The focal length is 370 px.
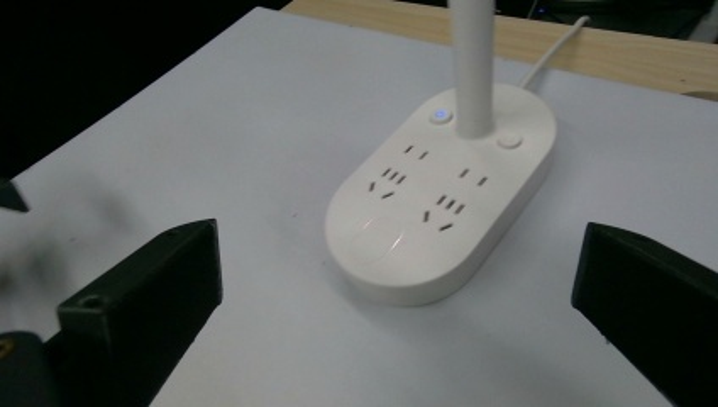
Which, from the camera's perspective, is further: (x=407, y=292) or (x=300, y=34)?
(x=300, y=34)

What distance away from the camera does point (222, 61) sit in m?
0.478

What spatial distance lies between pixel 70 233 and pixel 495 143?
15.34 inches

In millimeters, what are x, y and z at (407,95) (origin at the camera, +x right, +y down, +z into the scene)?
(44, -97, 334)

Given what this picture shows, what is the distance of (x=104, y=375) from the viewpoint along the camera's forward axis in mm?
57

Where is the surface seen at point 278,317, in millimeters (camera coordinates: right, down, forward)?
(-51, 74, 237)

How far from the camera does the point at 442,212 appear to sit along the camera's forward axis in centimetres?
21.4

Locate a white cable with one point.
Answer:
[537,68]

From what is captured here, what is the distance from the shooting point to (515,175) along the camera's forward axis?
21.6cm

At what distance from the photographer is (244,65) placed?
456mm

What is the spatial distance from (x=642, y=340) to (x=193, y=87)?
49.8cm

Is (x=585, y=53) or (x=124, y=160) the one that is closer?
(x=585, y=53)

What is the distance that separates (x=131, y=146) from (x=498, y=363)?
0.428m

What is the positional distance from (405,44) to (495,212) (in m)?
0.250

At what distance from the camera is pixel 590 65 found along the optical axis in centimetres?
32.5

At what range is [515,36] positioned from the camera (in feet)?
1.240

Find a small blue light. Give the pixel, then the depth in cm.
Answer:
(439, 116), 26.0 cm

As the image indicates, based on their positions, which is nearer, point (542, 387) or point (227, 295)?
point (542, 387)

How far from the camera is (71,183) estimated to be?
405mm
